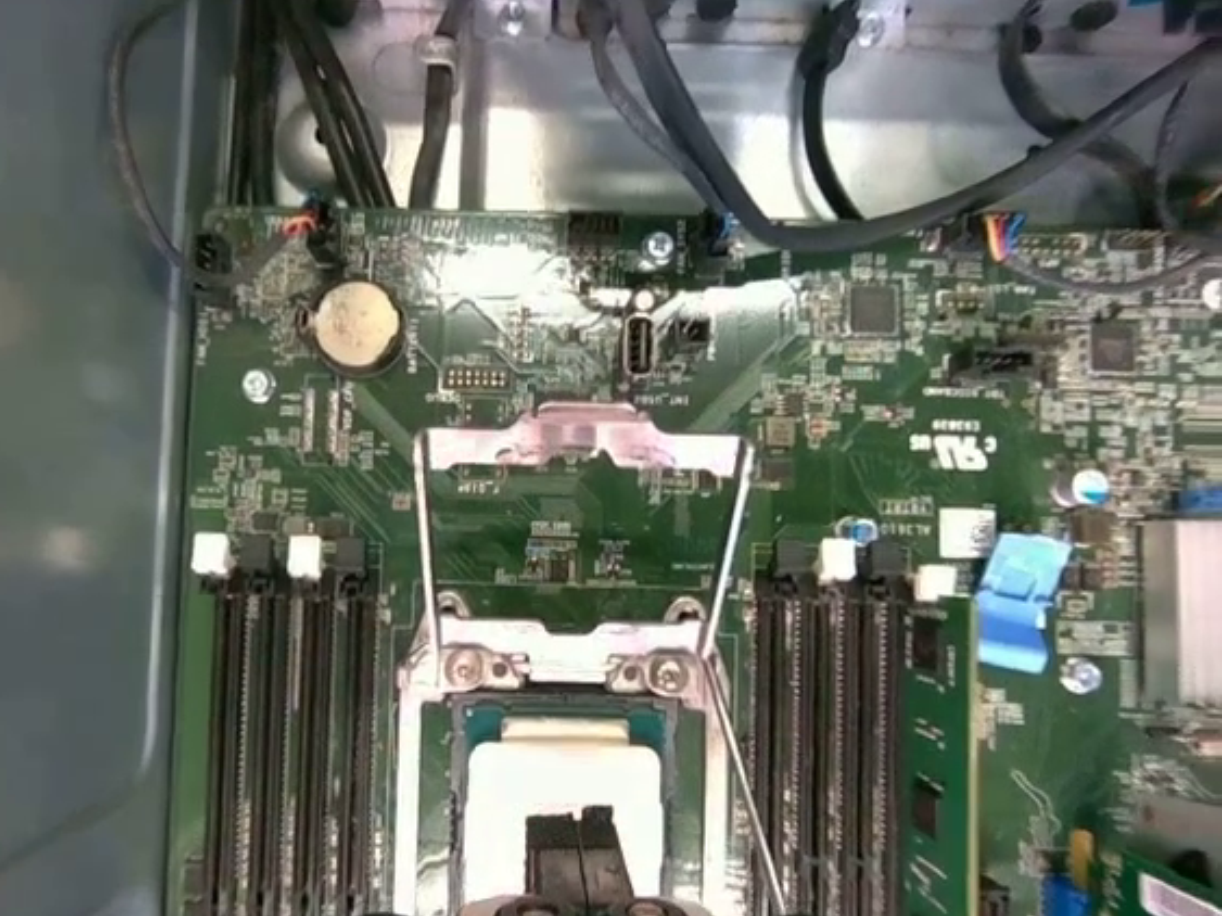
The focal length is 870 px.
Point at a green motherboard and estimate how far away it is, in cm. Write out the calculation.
Position in the image: (914, 404)
Opposite edges: (184, 603), (1139, 619)
Apparent size = √((1139 - 184)² + (619 - 603)²) = 955 px
Physical size ≈ 22.2 cm
Depth = focal length × physical size / apparent size = 870 × 22.2 / 955 = 20.2 cm
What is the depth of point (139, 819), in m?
0.187
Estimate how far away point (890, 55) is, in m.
0.224
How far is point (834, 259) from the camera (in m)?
0.206
